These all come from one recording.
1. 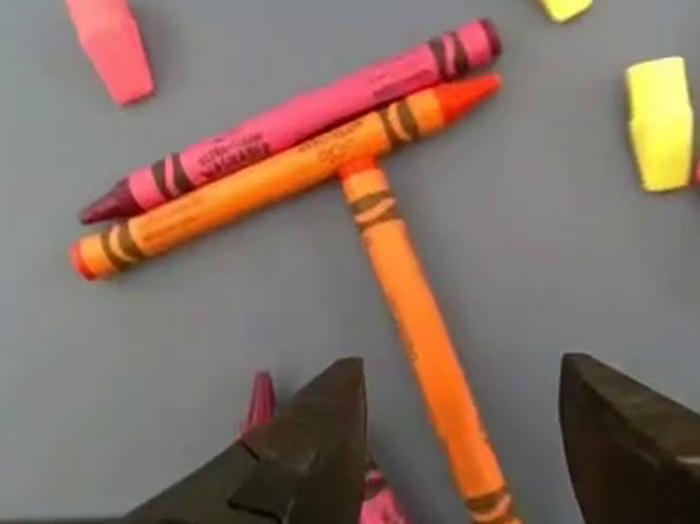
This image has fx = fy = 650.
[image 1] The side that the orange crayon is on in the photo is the left.
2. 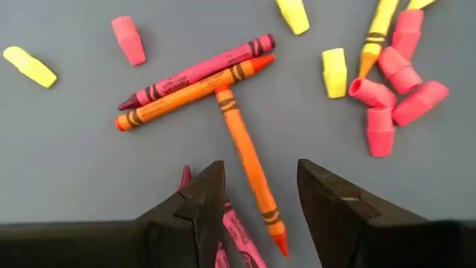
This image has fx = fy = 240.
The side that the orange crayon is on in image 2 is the left.
